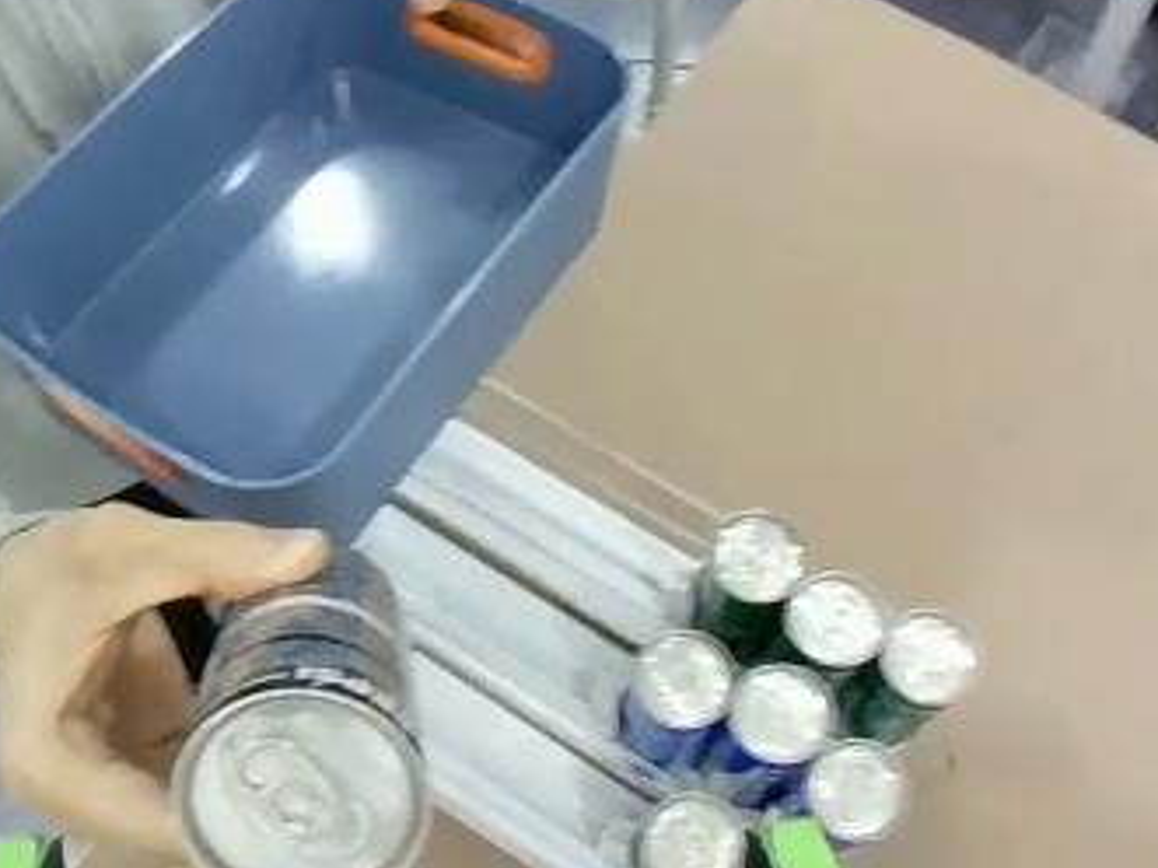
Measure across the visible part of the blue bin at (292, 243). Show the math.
Physical size ≈ 20.7 cm
Edges: (142, 78), (496, 358)
Size in pixels = sqrt((496 - 142)^2 + (358 - 78)^2) = 451 px
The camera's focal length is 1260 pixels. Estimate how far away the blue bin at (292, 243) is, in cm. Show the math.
Depth = focal length * physical size / size in pixels = 1260 * 20.7 / 451 = 57.8 cm
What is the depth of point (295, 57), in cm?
63.0
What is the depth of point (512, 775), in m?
0.73
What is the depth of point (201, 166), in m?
0.61
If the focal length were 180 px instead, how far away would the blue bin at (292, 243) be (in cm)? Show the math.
Depth = focal length * physical size / size in pixels = 180 * 20.7 / 451 = 8.3 cm
